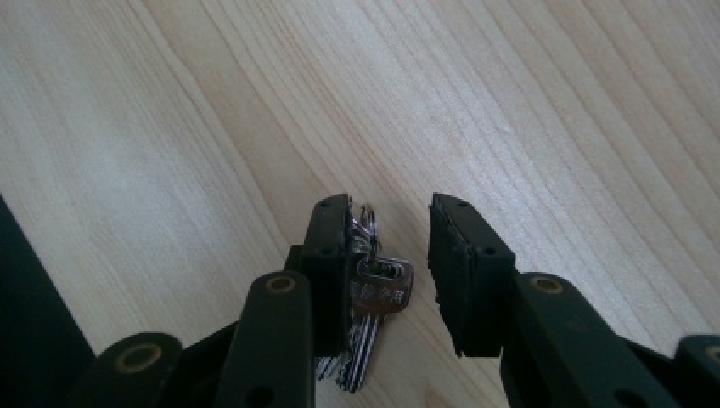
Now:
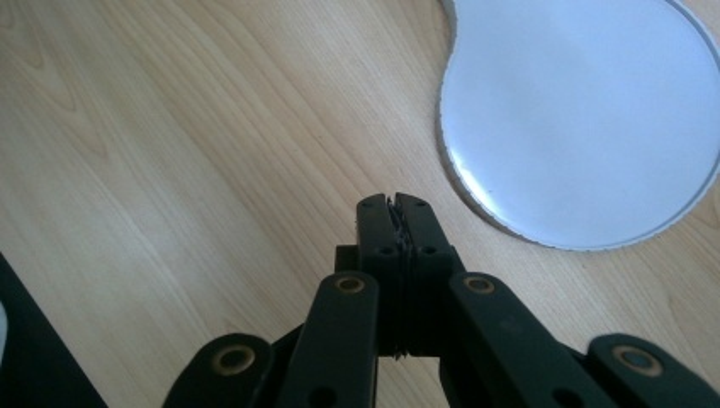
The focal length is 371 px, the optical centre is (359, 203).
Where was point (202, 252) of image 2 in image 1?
[282, 93]
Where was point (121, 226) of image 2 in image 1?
[140, 41]
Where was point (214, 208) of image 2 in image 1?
[310, 16]
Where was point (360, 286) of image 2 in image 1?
on the gripper
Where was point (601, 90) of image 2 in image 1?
out of view
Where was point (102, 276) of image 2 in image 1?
[101, 126]
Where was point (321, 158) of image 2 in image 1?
out of view
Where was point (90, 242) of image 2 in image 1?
[84, 65]
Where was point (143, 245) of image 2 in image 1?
[176, 76]
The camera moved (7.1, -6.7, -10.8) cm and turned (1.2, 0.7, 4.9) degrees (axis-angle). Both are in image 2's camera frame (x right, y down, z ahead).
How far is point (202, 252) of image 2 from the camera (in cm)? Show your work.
Same point in image 1: (282, 93)
Lens distortion: small
Without the rotation = (282, 93) rotated by (-1.2, -0.7, -4.9) degrees = (269, 108)
Parallax in y = 108 - 252 = -144 px
Pixels from centre = 108 - 203 = -95 px
Depth = (focal length * move down - pixels from centre * move ahead) / parallax = (371 * (-6.7) - (-95) * (-10.8)) / (-144) = (-2485.7 - 1026) / (-144) = -3511.7 / (-144) = 24.4 cm
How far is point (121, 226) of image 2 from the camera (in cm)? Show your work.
Same point in image 1: (140, 41)
Lens distortion: small
Without the rotation = (140, 41) rotated by (-1.2, -0.7, -4.9) degrees = (123, 68)
Parallax in y = 68 - 226 = -158 px
Pixels from centre = 68 - 203 = -135 px
Depth = (focal length * move down - pixels from centre * move ahead) / parallax = (371 * (-6.7) - (-135) * (-10.8)) / (-158) = (-2485.7 - 1458) / (-158) = -3943.7 / (-158) = 25.0 cm
